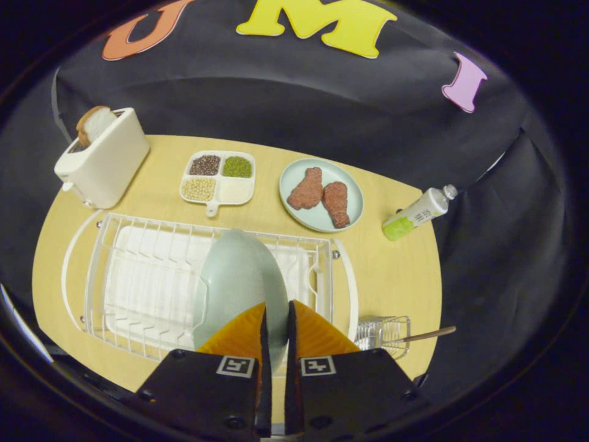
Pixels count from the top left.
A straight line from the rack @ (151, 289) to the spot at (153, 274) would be 32 mm long.
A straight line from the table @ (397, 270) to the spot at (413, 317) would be 152 mm long.
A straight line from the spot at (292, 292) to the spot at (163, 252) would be 246 mm long.
